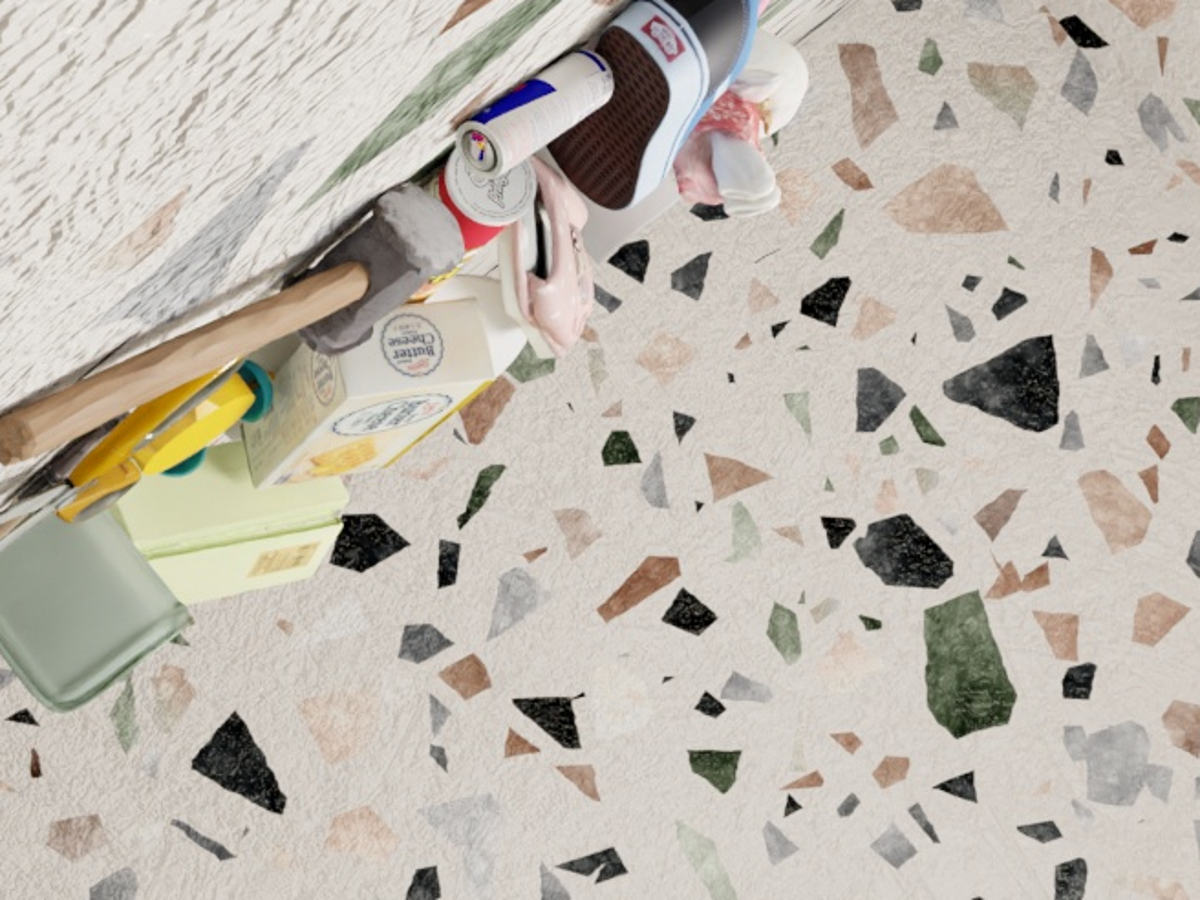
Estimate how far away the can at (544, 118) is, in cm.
86.6
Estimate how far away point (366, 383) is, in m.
1.075
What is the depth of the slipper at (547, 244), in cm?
110.1
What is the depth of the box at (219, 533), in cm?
118.1
